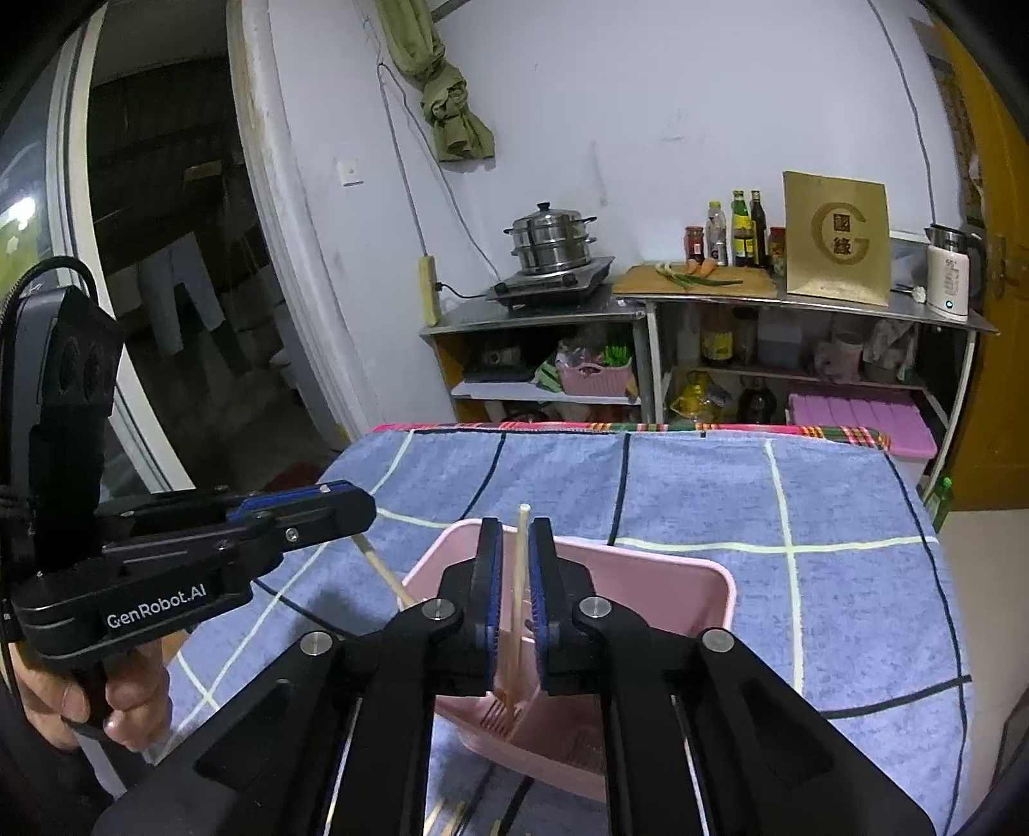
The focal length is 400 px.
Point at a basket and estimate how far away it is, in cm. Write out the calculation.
Position in the image: (587, 379)
Edge pixels: (561, 382), (630, 378)
Apparent size = sqrt((630 - 561)**2 + (382 - 378)**2) = 69 px
Actual size ~ 21.1 cm
Distance = focal length * actual size / apparent size = 400 * 21.1 / 69 = 122.3 cm
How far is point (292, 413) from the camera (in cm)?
287.8
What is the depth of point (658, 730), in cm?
4.6
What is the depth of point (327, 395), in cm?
124.4
